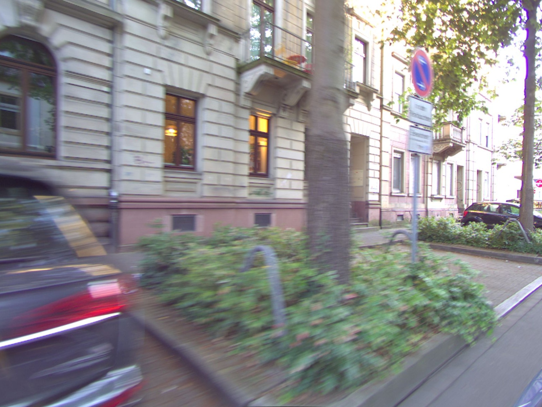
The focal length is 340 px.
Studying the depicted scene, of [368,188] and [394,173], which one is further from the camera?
[394,173]

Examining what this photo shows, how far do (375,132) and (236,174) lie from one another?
23.3ft

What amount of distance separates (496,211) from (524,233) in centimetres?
483

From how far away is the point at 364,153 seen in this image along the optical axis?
13.7 meters

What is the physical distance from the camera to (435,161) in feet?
58.5

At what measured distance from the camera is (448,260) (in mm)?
7952

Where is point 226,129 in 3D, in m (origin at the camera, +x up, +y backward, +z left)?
(1.90, -8.99, 1.17)

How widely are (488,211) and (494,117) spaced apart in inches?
580

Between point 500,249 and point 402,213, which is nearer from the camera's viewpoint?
point 500,249

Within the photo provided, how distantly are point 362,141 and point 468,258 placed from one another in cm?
671

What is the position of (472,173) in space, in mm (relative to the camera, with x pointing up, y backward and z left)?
(1877, -21238, -13046)

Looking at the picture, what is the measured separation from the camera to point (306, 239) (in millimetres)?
10067

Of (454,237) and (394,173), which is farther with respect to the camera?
(394,173)

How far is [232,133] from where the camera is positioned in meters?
9.11

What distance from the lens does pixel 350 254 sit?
8555 mm

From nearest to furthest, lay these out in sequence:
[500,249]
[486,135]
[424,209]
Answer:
[500,249], [424,209], [486,135]

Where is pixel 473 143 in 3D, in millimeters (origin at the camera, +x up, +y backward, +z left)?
(3739, -21197, -13051)

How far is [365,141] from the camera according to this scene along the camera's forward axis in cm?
1368

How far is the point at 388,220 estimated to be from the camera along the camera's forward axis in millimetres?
14395

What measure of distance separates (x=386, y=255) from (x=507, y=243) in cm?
353

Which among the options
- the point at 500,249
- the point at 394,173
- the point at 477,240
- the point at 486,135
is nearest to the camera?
the point at 500,249

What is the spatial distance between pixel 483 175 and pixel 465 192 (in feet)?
12.7

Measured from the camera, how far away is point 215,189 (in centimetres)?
884
